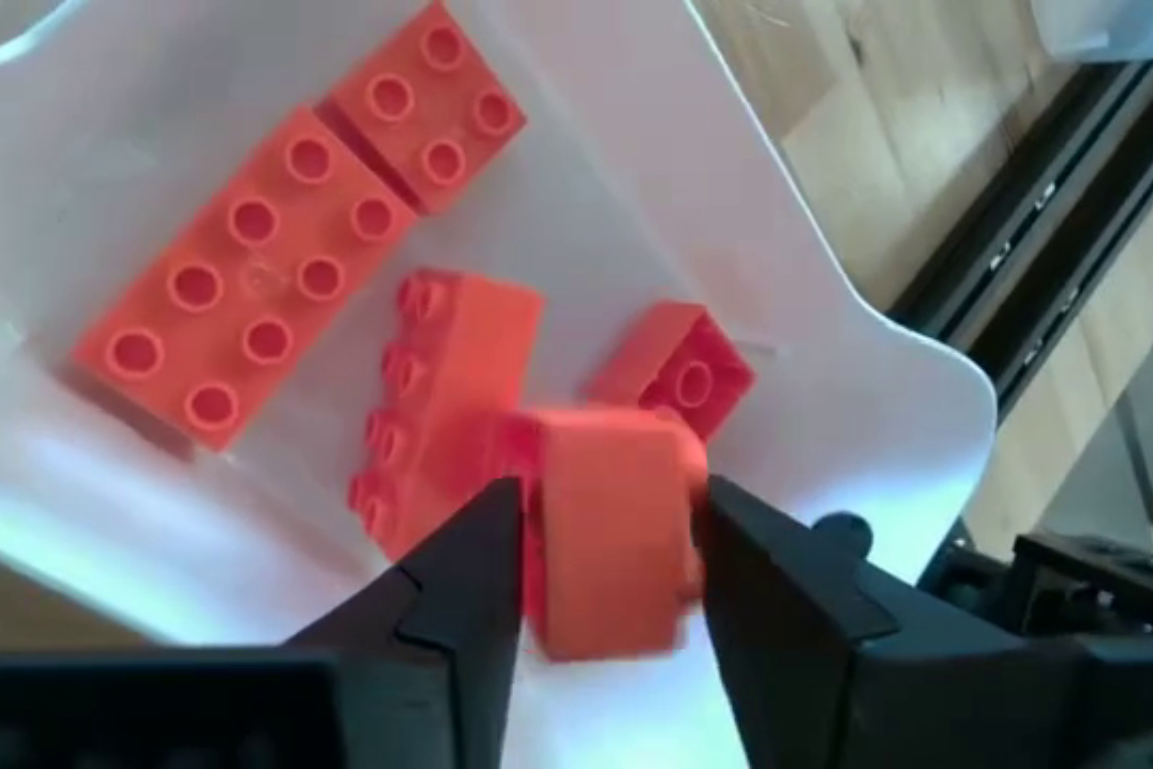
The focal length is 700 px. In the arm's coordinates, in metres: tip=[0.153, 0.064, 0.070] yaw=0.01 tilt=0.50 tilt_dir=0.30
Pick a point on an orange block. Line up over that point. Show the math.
Orange block: pixel (457, 353)
Where the gripper would land: (615, 506)
Error right in the picture ≈ -0.008 m
Error up in the picture ≈ 0.017 m
Picture right, in the arm's axes = (cos(yaw), sin(yaw)) = (cos(0.01), sin(0.01)) = (1.000, 0.010)
Picture up, in the arm's axes = (-sin(yaw), cos(yaw)) = (-0.010, 1.000)
Move = error right · picture right + error up · picture up = -0.008 · (1.000, 0.010) + 0.017 · (-0.010, 1.000) = (-0.008, 0.017) m
New position = tip + move = (0.153, 0.064) + (-0.008, 0.017) = (0.145, 0.081) m
Length of the move = √((-0.008)² + 0.017²) = 0.019 m
Lined up before the move (within 0.02 m)? 0.019 < 0.02, so yes
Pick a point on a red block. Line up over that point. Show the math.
Red block: pixel (675, 366)
Where the gripper would land: (615, 506)
Error right in the picture ≈ 0.062 m
Error up in the picture ≈ 0.005 m
Picture right, in the arm's axes = (cos(yaw), sin(yaw)) = (cos(0.01), sin(0.01)) = (1.000, 0.010)
Picture up, in the arm's axes = (-sin(yaw), cos(yaw)) = (-0.010, 1.000)
Move = error right · picture right + error up · picture up = 0.062 · (1.000, 0.010) + 0.005 · (-0.010, 1.000) = (0.062, 0.006) m
New position = tip + move = (0.153, 0.064) + (0.062, 0.006) = (0.215, 0.070) m
Length of the move = √(0.062² + 0.006²) = 0.062 m
Lined up before the move (within 0.02 m)? 0.062 ≥ 0.02, so no
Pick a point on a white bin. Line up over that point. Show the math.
White bin: pixel (45, 152)
Where the gripper would land: (615, 506)
Error right in the picture ≈ -0.079 m
Error up in the picture ≈ 0.058 m
Picture right, in the arm's axes = (cos(yaw), sin(yaw)) = (cos(0.01), sin(0.01)) = (1.000, 0.010)
Picture up, in the arm's axes = (-sin(yaw), cos(yaw)) = (-0.010, 1.000)
Move = error right · picture right + error up · picture up = -0.079 · (1.000, 0.010) + 0.058 · (-0.010, 1.000) = (-0.080, 0.057) m
New position = tip + move = (0.153, 0.064) + (-0.080, 0.057) = (0.073, 0.121) m
Length of the move = √((-0.080)² + 0.057²) = 0.098 m
Lined up before the move (within 0.02 m)? 0.098 ≥ 0.02, so no
